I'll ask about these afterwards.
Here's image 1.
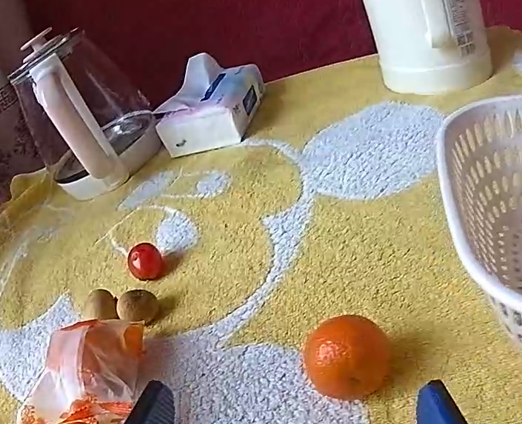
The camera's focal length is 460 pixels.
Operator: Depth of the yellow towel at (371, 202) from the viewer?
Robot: The yellow towel at (371, 202) has a depth from the camera of 31.6cm.
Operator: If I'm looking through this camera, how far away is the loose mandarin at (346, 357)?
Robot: The depth at the loose mandarin at (346, 357) is 18.1cm.
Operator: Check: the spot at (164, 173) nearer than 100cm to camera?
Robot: Yes.
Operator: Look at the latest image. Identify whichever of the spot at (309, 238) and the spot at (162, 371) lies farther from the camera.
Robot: Of the spot at (309, 238) and the spot at (162, 371), the camera is farther from the spot at (309, 238).
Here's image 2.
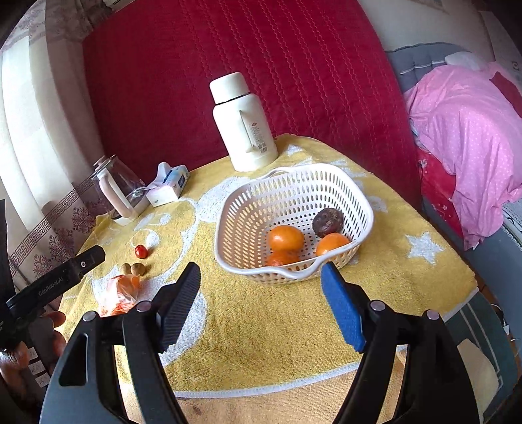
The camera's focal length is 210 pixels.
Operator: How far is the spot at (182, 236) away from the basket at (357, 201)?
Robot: The distance from the spot at (182, 236) to the basket at (357, 201) is 31.2cm.
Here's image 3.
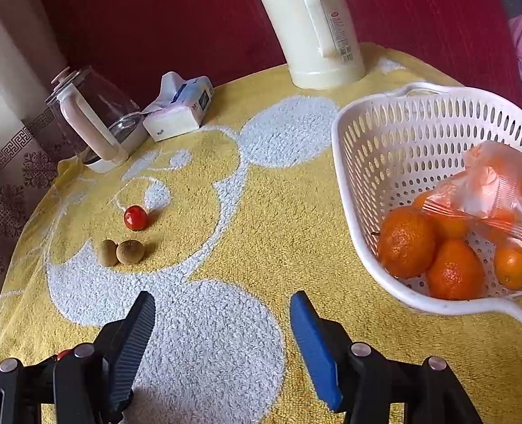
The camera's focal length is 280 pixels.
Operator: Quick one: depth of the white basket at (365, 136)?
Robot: Seen from the camera, the white basket at (365, 136) lies at a depth of 19.3cm.
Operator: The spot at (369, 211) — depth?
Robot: The spot at (369, 211) is at a depth of 17.8cm.
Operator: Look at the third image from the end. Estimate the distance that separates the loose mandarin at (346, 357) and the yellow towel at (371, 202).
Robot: The estimated distance from the yellow towel at (371, 202) to the loose mandarin at (346, 357) is 15.7cm.
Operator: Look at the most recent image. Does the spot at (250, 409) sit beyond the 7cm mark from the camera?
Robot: Yes.
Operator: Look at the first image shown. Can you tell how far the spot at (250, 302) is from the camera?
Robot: The spot at (250, 302) lies at roughly 28.0cm from the camera.
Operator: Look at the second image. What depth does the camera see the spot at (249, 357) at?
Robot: From the lens, the spot at (249, 357) is about 16.6cm away.
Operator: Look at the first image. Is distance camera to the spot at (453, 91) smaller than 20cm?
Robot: No.
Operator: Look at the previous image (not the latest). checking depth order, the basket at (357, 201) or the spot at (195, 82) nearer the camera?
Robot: When the basket at (357, 201) and the spot at (195, 82) are compared by distance to the camera, the closer is the basket at (357, 201).
